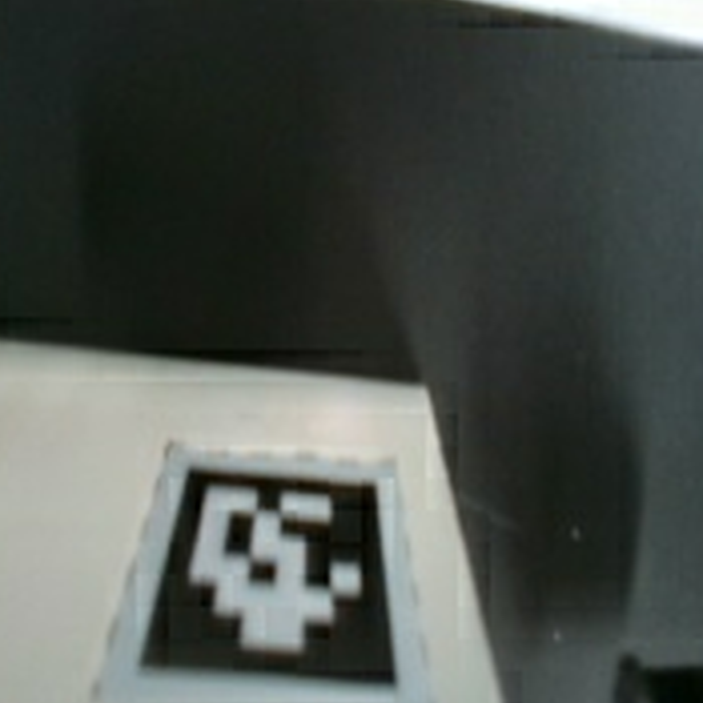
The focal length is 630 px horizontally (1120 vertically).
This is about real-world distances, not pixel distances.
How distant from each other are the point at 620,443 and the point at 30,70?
0.078m

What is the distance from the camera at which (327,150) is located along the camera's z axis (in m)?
0.076

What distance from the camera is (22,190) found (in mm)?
76

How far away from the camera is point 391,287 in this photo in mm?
80

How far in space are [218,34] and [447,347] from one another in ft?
0.116

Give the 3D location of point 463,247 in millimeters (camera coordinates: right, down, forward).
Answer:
(14, -7, 80)

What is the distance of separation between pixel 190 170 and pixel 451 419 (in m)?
0.038

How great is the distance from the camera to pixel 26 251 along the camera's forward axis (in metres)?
0.077

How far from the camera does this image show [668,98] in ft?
0.254

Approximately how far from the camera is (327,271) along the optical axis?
3.12 inches

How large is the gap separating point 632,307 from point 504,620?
0.030 m

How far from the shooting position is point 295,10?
73mm

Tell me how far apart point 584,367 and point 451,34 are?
0.030m

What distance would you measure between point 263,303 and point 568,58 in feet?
0.132

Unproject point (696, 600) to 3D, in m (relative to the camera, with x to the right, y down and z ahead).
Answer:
(0.049, 0.020, 0.091)

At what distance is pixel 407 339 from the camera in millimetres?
81

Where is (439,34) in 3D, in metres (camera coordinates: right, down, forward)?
(0.010, -0.021, 0.075)

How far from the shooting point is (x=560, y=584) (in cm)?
9.0
